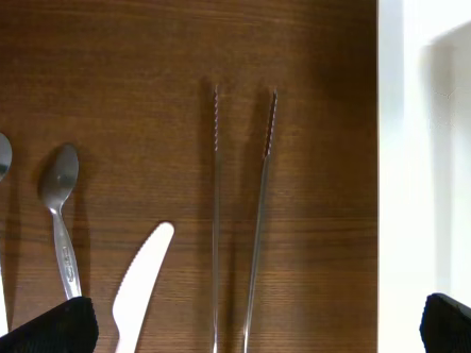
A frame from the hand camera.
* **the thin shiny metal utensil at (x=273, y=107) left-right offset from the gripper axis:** right by 0.009 m
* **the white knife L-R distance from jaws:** left by 0.087 m
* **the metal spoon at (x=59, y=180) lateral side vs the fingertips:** left
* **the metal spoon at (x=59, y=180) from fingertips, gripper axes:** left by 0.137 m, down by 0.023 m and forward by 0.142 m
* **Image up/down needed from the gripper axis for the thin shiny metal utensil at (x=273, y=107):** up
